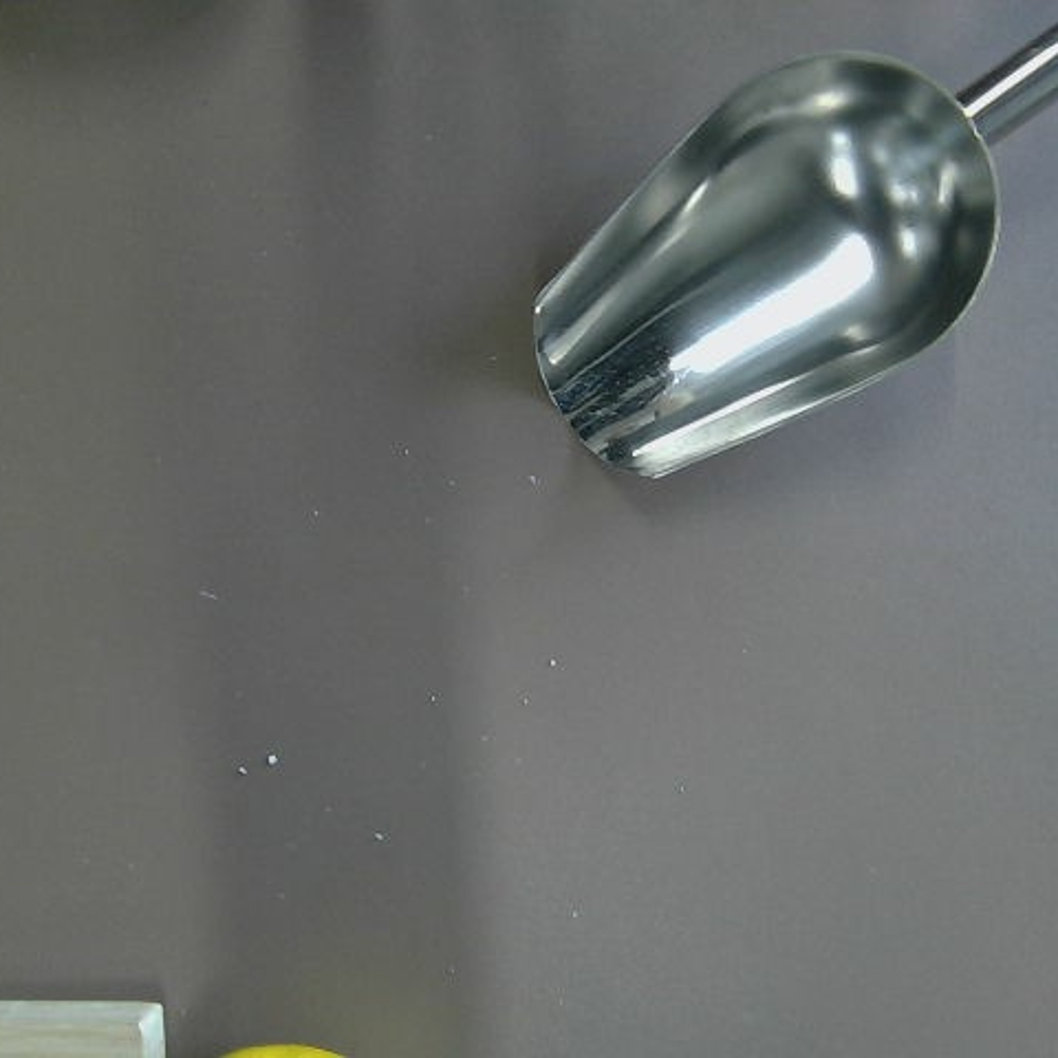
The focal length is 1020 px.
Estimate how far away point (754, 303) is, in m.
0.319
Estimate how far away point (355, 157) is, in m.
0.344
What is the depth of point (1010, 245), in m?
0.338
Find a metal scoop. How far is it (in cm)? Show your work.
Location: (785, 254)
Endpoints: (758, 77), (964, 309)
Span in the image = √((964 - 758)² + (309 - 77)²) = 310 px
Physical span ≈ 9.2 cm
Distance = focal length · physical span / span in the image = 1020 · 9.2 / 310 = 30.3 cm
